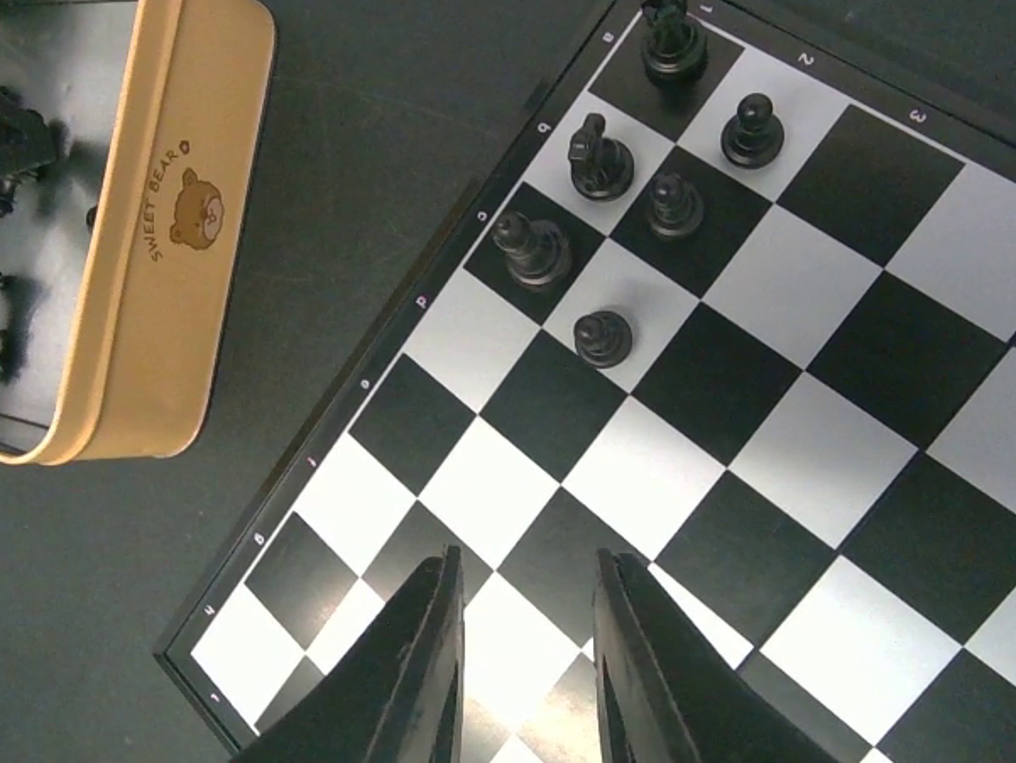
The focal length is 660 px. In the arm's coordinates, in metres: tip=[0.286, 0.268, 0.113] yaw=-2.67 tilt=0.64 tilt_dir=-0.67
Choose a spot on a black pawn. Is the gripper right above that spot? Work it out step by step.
Black pawn: pixel (754, 136)
Going straight down, the gripper lands at: (622, 519)
Gap right in the image ≈ 0.037 m
Gap up in the image ≈ 0.098 m
Image right, in the arm's axes = (cos(yaw), sin(yaw)) = (cos(-2.67), sin(-2.67)) = (-0.891, -0.454)
Image up, in the arm's axes = (-sin(yaw), cos(yaw)) = (0.454, -0.891)
Move = gap right × image right + gap up × image up = 0.037 × (-0.891, -0.454) + 0.098 × (0.454, -0.891) = (0.012, -0.104) m
Target = tip + move = (0.286, 0.268) + (0.012, -0.104) = (0.298, 0.164) m
Length of the move = √(0.012² + (-0.104)²) = 0.105 m
Lined up (within 0.02 m)? 0.105 ≥ 0.02, so no
